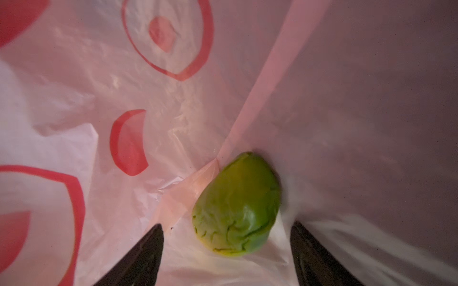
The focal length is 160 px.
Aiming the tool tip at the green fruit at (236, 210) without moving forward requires 0.6 centimetres to the right and 2.3 centimetres up.
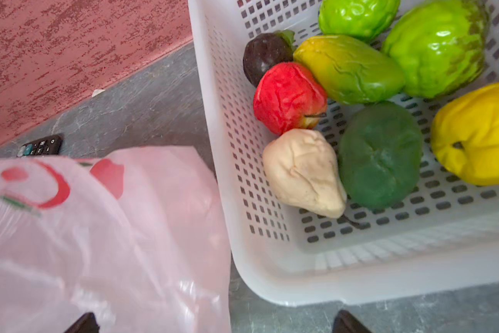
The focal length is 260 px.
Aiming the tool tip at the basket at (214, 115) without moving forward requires 0.5 centimetres to the right and 3.1 centimetres up.
